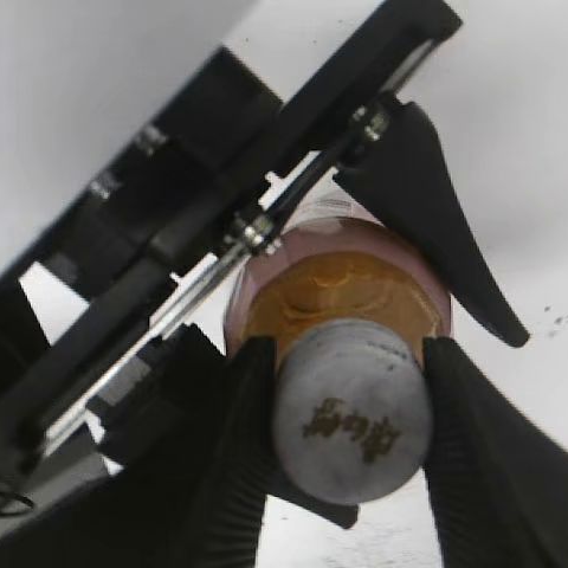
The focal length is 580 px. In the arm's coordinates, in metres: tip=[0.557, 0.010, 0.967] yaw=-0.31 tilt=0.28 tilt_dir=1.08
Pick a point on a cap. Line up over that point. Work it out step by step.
Cap: pixel (352, 414)
Going straight down, the gripper lands at: (352, 384)
Offset right in the image ≈ -0.002 m
Offset up in the image ≈ 0.004 m
Image right, in the arm's axes = (cos(yaw), sin(yaw)) = (cos(-0.31), sin(-0.31)) = (0.952, -0.305)
Image up, in the arm's axes = (-sin(yaw), cos(yaw)) = (0.305, 0.952)
Move = offset right × image right + offset up × image up = -0.002 × (0.952, -0.305) + 0.004 × (0.305, 0.952) = (-0.001, 0.004) m
Goal = tip + move = (0.557, 0.010) + (-0.001, 0.004) = (0.556, 0.014) m
Length of the move = √((-0.001)² + 0.004²) = 0.004 m
Lined up before moving (within 0.02 m)? 0.004 < 0.02, so yes
